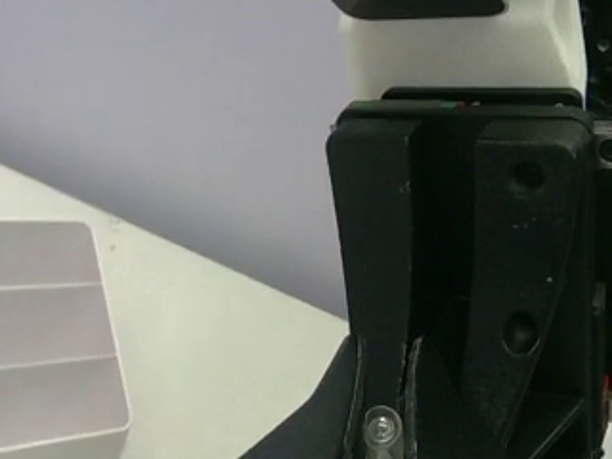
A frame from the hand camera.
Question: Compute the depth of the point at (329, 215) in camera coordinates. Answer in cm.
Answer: 78.9cm

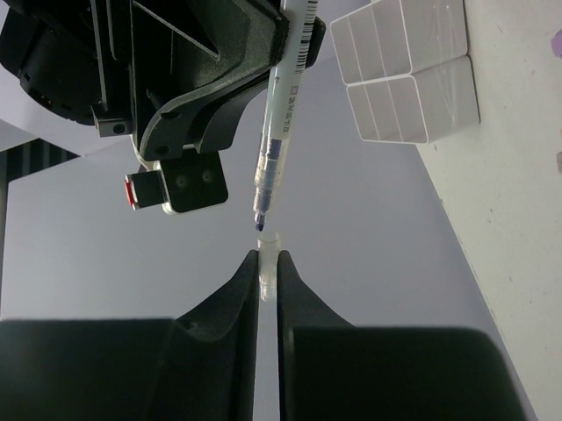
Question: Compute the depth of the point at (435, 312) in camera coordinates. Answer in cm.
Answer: 69.5cm

